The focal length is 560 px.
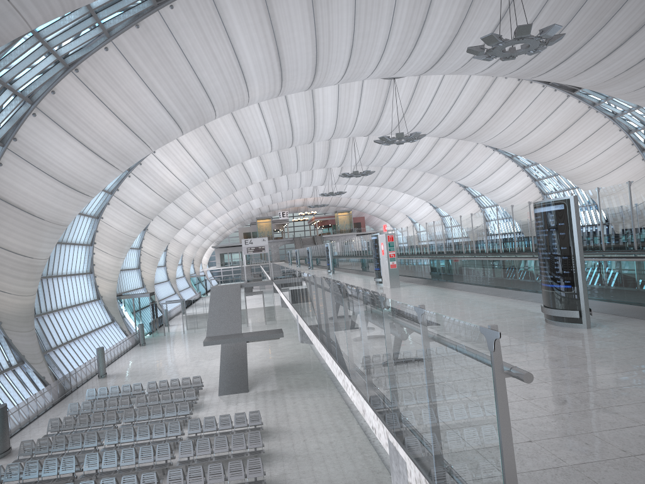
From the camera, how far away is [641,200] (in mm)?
10297

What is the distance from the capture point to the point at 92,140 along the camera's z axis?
2716cm

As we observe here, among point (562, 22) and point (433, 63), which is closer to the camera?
point (562, 22)

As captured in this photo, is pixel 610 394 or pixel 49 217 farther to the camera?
pixel 49 217

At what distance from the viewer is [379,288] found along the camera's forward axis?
18696 mm

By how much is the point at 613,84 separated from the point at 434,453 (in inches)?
1523

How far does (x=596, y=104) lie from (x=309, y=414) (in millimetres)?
37481

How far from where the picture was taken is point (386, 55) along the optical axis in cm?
3103

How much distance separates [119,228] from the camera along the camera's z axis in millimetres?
45714

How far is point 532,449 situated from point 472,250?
50.0 ft

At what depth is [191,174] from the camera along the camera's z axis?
46737mm

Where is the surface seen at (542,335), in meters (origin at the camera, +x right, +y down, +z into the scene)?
(3.01, 1.28, 7.66)

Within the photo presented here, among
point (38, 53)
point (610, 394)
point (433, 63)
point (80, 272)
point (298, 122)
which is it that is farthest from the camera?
point (298, 122)

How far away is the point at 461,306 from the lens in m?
11.8

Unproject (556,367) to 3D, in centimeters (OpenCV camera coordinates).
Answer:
(244, 131, 583)

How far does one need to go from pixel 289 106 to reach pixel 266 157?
19.3m

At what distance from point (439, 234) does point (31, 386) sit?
21.6 meters

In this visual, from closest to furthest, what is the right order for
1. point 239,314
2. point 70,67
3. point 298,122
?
point 70,67, point 239,314, point 298,122

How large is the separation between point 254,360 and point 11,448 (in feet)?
52.5

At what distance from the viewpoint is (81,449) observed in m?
19.3

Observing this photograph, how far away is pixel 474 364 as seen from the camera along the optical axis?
2452 millimetres

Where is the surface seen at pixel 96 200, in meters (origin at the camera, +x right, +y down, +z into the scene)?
(-16.42, -3.04, 40.50)

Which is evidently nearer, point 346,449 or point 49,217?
point 346,449
